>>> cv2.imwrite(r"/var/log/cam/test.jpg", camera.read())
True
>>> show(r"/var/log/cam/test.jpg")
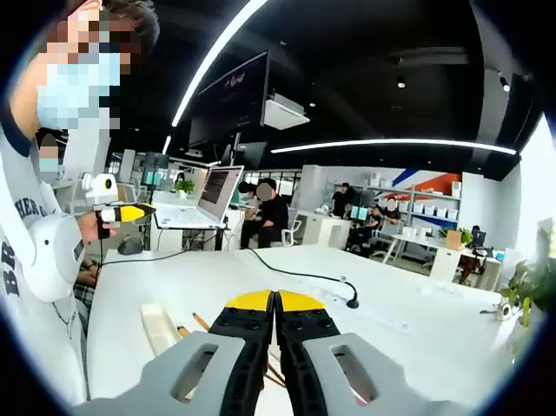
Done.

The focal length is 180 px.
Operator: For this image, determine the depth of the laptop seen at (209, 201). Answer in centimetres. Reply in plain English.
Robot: Measured from the camera, the laptop seen at (209, 201) is 82.6 cm away.
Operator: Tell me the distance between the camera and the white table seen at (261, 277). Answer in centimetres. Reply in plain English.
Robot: Along the camera's viewing axis, the white table seen at (261, 277) is 55.4 cm out.
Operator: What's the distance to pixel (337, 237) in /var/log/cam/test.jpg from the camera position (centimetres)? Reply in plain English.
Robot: Pixel (337, 237) in /var/log/cam/test.jpg lies at roughly 382.2 cm from the camera.
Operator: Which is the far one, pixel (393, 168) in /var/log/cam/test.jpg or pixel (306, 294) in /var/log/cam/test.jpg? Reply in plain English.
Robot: Of pixel (393, 168) in /var/log/cam/test.jpg and pixel (306, 294) in /var/log/cam/test.jpg, the camera is farther from pixel (393, 168) in /var/log/cam/test.jpg.
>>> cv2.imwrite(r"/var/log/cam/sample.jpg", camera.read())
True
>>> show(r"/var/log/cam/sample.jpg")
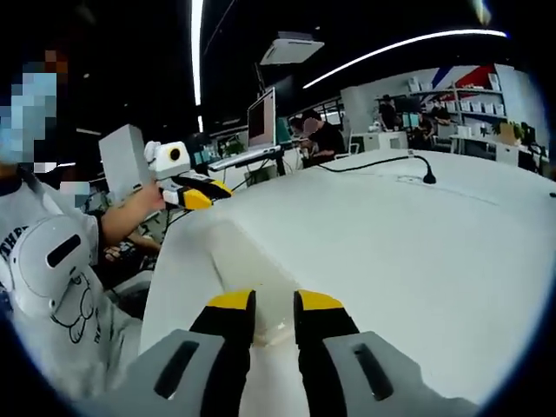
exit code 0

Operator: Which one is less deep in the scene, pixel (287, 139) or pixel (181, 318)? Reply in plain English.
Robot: Of pixel (287, 139) and pixel (181, 318), the lower depth value goes to pixel (181, 318).
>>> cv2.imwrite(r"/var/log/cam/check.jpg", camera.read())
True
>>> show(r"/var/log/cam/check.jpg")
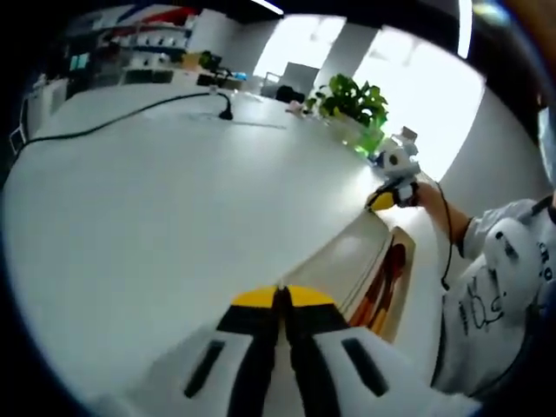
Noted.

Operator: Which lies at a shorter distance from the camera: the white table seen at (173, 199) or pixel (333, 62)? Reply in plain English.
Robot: Measured from the camera, the closer of the white table seen at (173, 199) and pixel (333, 62) is the white table seen at (173, 199).
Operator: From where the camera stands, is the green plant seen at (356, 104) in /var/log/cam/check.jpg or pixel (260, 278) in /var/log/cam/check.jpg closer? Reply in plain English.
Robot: Between the green plant seen at (356, 104) in /var/log/cam/check.jpg and pixel (260, 278) in /var/log/cam/check.jpg, the one more in the foreground is pixel (260, 278) in /var/log/cam/check.jpg.
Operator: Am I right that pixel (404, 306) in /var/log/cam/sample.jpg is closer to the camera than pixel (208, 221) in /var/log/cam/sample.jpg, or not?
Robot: yes
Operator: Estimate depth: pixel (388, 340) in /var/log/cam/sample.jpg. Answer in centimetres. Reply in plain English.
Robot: From where the picture was taken, pixel (388, 340) in /var/log/cam/sample.jpg is about 9.0 cm away.
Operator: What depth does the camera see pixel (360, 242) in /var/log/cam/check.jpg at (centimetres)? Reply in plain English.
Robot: Pixel (360, 242) in /var/log/cam/check.jpg appears at a camera distance of 20.7 cm.
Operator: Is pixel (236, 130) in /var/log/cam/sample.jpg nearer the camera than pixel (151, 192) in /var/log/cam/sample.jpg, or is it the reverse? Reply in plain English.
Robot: When pixel (236, 130) in /var/log/cam/sample.jpg and pixel (151, 192) in /var/log/cam/sample.jpg are compared by distance to the camera, the closer is pixel (151, 192) in /var/log/cam/sample.jpg.
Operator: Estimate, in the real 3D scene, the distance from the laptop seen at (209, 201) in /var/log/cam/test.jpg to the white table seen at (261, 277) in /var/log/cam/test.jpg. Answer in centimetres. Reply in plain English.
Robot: The white table seen at (261, 277) in /var/log/cam/test.jpg lies at a distance from the laptop seen at (209, 201) in /var/log/cam/test.jpg of about 45.7 cm.
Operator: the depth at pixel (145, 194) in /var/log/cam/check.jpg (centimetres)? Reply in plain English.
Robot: Pixel (145, 194) in /var/log/cam/check.jpg lies at roughly 13.8 cm from the camera.
